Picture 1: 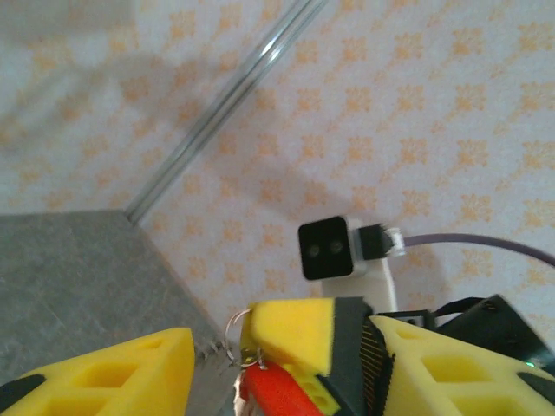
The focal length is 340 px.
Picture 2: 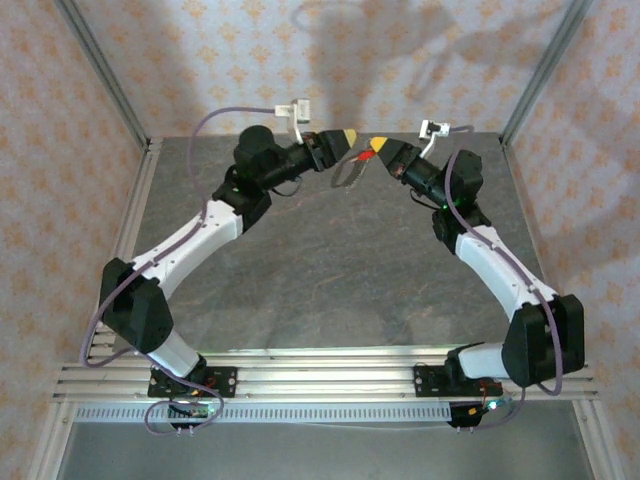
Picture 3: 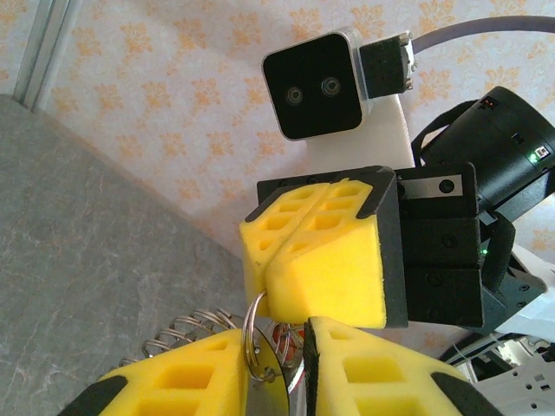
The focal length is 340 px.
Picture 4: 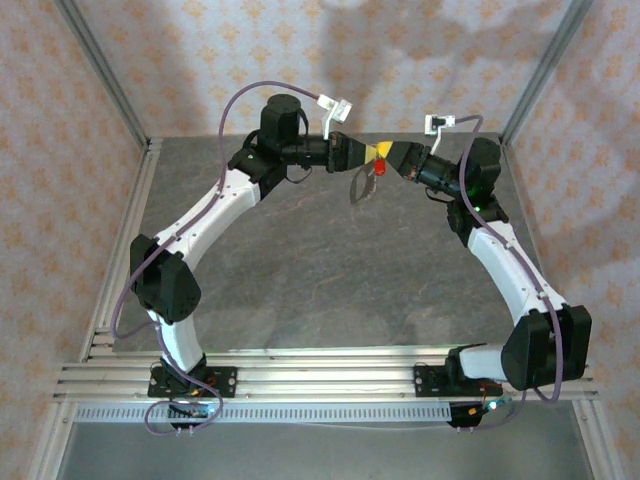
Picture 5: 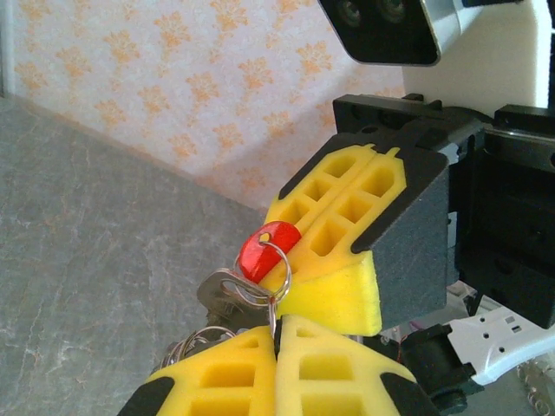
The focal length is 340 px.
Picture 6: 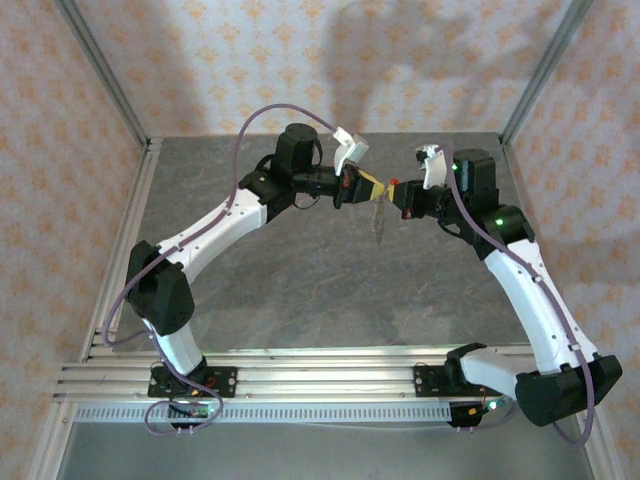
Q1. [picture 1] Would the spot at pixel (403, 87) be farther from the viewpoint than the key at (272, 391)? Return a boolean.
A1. true

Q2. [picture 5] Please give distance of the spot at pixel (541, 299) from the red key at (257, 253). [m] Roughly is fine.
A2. It comes to 0.10 metres.

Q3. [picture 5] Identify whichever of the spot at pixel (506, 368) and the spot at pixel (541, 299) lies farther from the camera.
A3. The spot at pixel (506, 368), it's more distant.

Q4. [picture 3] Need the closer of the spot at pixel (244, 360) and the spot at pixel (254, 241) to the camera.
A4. the spot at pixel (244, 360)

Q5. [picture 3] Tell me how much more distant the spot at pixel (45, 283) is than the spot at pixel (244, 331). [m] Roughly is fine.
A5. Around 0.34 metres, I think.

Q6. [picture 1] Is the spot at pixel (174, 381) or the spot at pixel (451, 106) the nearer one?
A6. That would be the spot at pixel (174, 381).

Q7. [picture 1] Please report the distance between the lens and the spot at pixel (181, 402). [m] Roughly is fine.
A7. About 0.08 metres.

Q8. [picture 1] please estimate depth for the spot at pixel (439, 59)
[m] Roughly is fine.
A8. Looks like 0.59 metres.

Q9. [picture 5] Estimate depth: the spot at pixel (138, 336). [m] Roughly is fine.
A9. Approximately 0.39 metres.

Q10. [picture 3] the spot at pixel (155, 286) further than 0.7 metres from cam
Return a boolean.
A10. false

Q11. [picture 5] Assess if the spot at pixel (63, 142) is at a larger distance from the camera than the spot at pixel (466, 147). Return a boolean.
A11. true

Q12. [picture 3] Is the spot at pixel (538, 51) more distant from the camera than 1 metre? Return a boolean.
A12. false

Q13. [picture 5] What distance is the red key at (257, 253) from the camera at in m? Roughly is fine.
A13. Roughly 0.10 metres.

